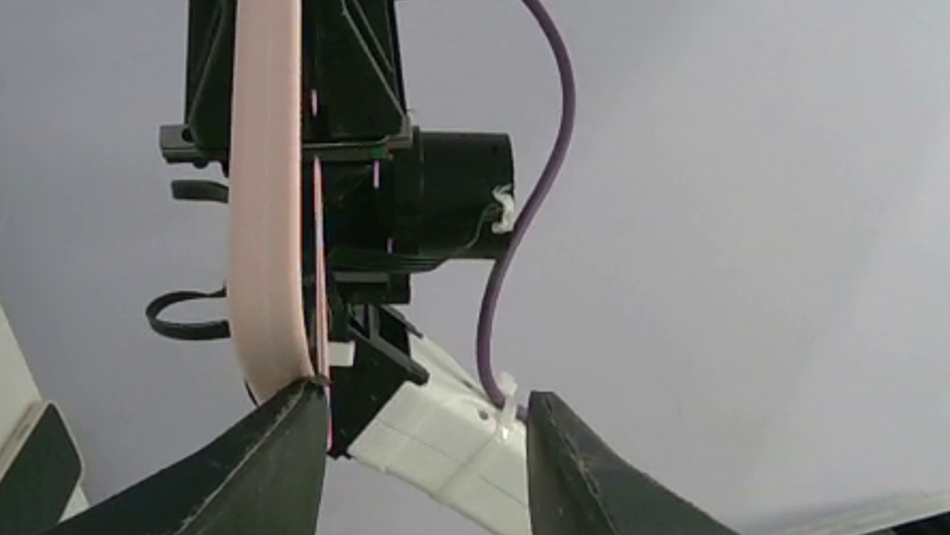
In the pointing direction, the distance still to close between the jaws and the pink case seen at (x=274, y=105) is 4.9 cm.
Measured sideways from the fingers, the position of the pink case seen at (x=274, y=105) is 2.9 cm left.
